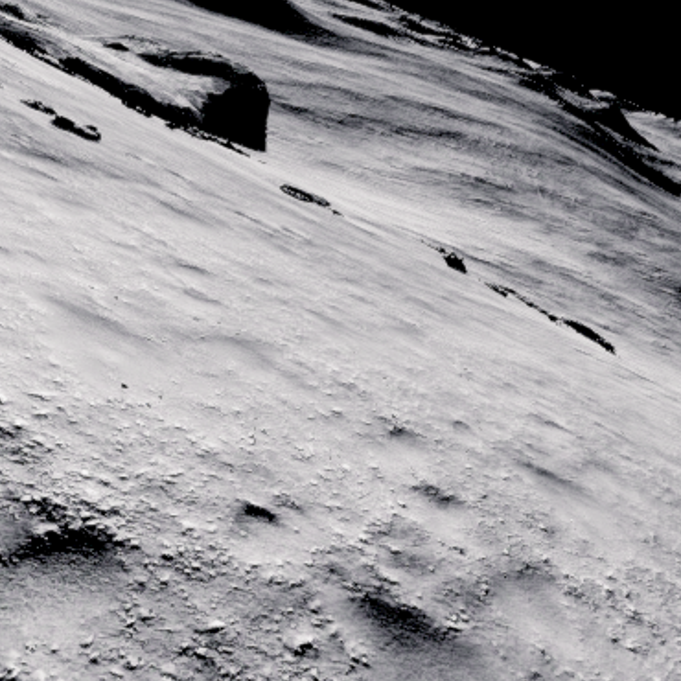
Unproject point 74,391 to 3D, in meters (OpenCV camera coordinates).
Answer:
(-2.02, 0.36, 4.99)

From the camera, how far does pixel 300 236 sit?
47.0 ft

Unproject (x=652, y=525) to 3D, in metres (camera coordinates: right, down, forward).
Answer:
(4.46, 2.61, 8.10)

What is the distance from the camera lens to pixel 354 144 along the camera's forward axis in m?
60.5

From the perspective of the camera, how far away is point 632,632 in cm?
579

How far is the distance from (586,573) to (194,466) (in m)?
4.35

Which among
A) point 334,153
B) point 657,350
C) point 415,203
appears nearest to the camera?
point 657,350

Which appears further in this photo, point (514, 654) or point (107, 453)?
point (514, 654)

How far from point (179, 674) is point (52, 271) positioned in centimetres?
479

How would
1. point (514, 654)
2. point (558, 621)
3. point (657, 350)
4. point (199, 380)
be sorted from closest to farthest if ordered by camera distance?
point (514, 654)
point (558, 621)
point (199, 380)
point (657, 350)

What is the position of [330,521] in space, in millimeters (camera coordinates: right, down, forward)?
(-45, 1518, 5243)

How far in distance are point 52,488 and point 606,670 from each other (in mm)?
4696

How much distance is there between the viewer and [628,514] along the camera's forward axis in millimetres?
8085

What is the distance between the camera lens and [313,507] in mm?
5317

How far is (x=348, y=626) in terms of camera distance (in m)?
4.27

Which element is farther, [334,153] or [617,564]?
[334,153]

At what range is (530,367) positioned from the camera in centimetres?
1238

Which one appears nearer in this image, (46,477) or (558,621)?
(46,477)

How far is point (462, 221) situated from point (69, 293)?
36360 mm

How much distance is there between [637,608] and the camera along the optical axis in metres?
6.19

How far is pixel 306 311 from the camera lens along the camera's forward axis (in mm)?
9694

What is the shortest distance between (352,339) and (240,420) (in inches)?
148

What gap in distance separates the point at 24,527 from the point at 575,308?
28027 millimetres
